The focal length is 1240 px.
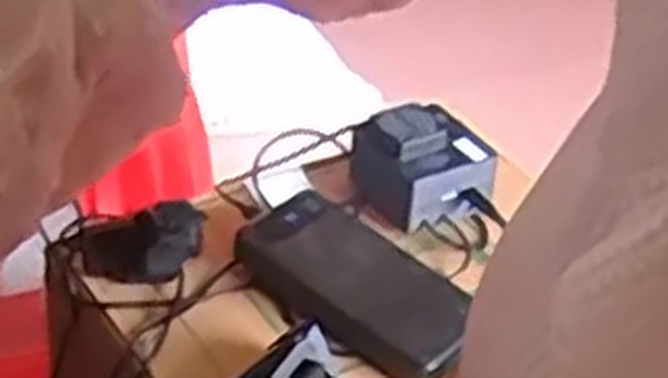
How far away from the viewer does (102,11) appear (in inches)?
11.68

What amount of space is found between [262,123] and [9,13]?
1.943ft

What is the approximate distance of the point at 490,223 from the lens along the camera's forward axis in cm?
82.5

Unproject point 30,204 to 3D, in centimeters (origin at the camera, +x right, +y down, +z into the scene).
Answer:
(-6.9, 0.4, 28.3)

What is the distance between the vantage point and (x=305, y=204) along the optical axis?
0.787 meters

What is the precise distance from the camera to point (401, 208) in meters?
0.815

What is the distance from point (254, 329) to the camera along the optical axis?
2.464ft

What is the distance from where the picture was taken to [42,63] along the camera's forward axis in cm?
27.3

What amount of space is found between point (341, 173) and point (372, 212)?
2.09 inches

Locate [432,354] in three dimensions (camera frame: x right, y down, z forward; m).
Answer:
(0.057, 0.096, 0.710)

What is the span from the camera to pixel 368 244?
2.506ft

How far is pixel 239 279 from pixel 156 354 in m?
0.090

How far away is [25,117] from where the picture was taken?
0.897 ft

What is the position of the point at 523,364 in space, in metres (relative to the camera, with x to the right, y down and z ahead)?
(0.040, 0.037, 0.257)

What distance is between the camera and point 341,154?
0.889 m

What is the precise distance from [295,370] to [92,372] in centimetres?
13.1
